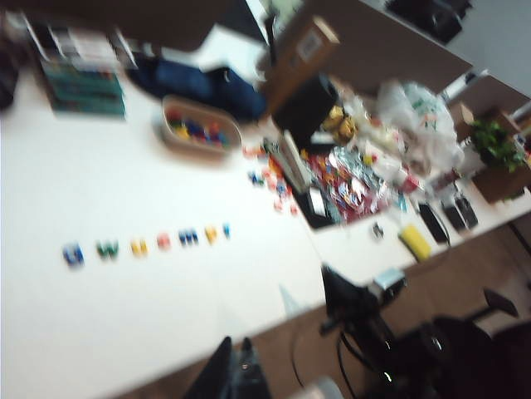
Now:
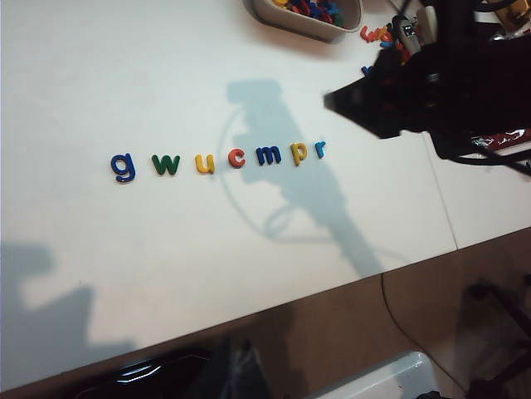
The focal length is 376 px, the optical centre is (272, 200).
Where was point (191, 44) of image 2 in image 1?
[119, 161]
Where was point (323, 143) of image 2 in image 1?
[229, 225]
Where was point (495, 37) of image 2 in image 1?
[334, 150]
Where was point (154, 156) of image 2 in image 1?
[98, 243]
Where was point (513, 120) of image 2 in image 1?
moved
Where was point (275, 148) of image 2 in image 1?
[193, 229]
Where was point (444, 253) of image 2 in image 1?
hidden
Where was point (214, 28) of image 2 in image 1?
[135, 150]
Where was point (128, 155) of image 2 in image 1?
[76, 243]
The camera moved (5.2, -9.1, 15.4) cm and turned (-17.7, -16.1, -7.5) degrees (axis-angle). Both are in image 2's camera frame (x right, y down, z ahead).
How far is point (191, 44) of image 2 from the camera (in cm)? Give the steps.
In image 1: (119, 161)
Lens distortion: small
Corrected for the turn = (119, 161) rotated by (17.7, 16.1, 7.5) degrees = (239, 29)
Parallax in x = 239 − 191 = 48 px
Pixels from centre = 239 − 272 = -33 px
Depth = (focal length × move right − pixels from centre × move ahead) / parallax = (376 × 5.2 − (-33) × 15.4) / 48 = (1955.2 − (-508.2)) / 48 = 2463.4 / 48 = 51.3 cm
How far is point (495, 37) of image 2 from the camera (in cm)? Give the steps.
In image 1: (334, 150)
Lens distortion: small
Corrected for the turn = (334, 150) rotated by (17.7, 16.1, 7.5) degrees = (480, 29)
Parallax in x = 480 − 495 = -15 px
Pixels from centre = 480 − 272 = 208 px
Depth = (focal length × move right − pixels from centre × move ahead) / parallax = (376 × 5.2 − 208 × 15.4) / (-15) = (1955.2 − 3203.2) / (-15) = -1248 / (-15) = 83.2 cm
